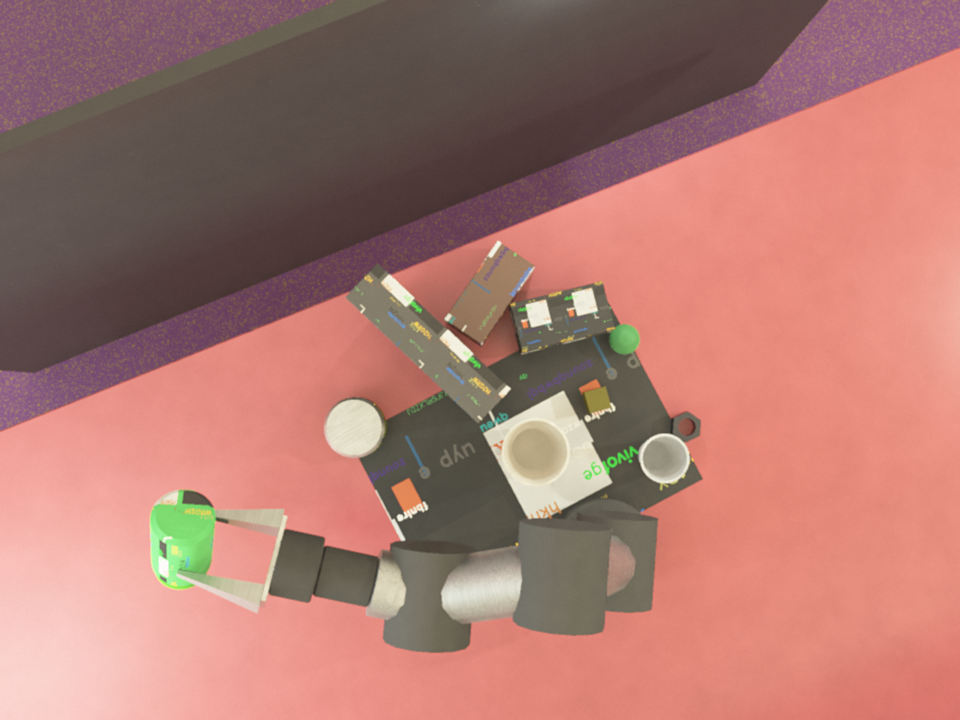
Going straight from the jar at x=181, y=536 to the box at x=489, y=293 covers 1.7 feet.
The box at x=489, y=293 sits 4.4 feet from the camera.
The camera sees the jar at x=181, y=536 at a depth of 3.6 feet.
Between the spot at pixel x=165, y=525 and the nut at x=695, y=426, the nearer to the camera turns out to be the spot at pixel x=165, y=525.
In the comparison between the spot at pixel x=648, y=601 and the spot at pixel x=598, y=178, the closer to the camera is the spot at pixel x=648, y=601.
